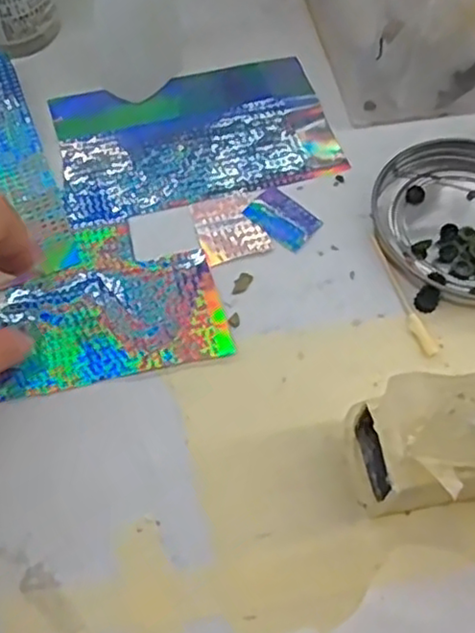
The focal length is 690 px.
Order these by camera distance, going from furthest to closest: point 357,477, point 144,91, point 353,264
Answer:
1. point 144,91
2. point 353,264
3. point 357,477

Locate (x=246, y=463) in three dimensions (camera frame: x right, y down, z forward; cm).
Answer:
(0.3, 5.0, 24.2)

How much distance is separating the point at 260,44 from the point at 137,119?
0.258 ft

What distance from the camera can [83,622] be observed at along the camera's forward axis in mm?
218

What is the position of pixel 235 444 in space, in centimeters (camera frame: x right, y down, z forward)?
(-0.1, 4.4, 24.5)

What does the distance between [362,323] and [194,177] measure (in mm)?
96

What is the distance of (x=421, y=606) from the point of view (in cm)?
22.5

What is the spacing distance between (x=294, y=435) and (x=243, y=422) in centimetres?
1.8

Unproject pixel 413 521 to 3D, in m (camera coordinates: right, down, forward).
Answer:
(0.058, 0.067, 0.237)

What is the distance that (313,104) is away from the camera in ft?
1.054

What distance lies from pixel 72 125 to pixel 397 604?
0.235 m

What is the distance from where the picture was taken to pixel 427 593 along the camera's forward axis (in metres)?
0.227

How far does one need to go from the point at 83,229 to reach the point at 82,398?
0.243ft

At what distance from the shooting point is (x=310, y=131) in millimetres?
314

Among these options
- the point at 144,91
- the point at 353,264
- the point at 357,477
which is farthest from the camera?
the point at 144,91

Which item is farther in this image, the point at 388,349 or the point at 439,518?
the point at 388,349

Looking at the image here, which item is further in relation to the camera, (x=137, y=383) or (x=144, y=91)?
(x=144, y=91)

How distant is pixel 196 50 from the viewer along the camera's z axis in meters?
0.336

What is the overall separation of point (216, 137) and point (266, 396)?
125mm

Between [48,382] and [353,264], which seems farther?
[353,264]

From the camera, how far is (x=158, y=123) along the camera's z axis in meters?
0.312

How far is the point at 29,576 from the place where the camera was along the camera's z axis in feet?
0.730

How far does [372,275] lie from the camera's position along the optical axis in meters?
0.279
